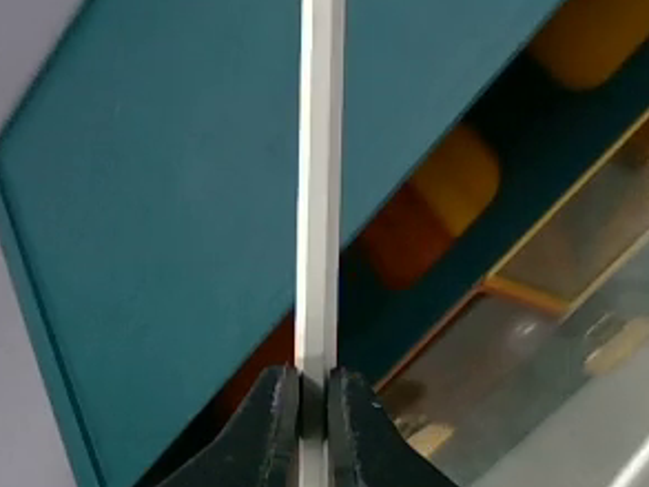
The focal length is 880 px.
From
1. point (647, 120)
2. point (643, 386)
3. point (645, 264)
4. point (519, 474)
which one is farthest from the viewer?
point (519, 474)

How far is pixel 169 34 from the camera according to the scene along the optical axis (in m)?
0.379

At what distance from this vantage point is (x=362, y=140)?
11.33 inches

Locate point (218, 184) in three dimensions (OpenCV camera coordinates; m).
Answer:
(-0.040, -0.022, 0.331)

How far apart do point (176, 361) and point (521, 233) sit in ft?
0.450

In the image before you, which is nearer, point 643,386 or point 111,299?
point 111,299

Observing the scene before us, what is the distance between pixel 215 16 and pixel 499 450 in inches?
10.62

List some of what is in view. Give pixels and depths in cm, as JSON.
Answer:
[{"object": "utensil", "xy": [324, 52], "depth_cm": 12.7}]

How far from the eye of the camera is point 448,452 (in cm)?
43.4

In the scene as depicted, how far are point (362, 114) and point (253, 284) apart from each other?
0.228 feet

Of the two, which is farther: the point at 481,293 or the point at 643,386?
the point at 643,386

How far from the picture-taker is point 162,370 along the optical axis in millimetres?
326

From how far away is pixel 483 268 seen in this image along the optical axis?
0.333 meters

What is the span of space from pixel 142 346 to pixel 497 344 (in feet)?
0.492

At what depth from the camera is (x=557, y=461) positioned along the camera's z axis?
46.0 centimetres

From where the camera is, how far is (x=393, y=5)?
0.294 metres

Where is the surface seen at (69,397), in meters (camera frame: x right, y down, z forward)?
(-0.106, 0.064, 0.359)

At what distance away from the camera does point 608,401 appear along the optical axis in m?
0.450
